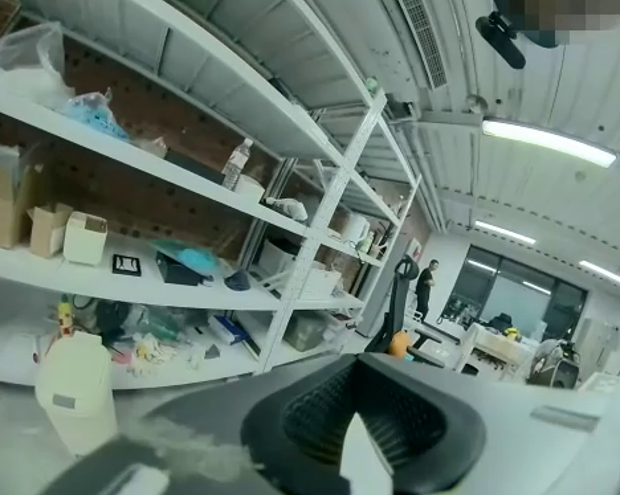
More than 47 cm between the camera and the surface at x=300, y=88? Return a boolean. True
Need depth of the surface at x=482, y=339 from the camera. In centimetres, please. The depth is 163 cm.
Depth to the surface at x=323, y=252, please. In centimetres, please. The surface at x=323, y=252 sits about 210 cm away.
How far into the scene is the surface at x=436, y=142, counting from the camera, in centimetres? Estimated at 216 cm.
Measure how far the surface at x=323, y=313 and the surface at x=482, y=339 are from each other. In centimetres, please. I'd say 193 cm.
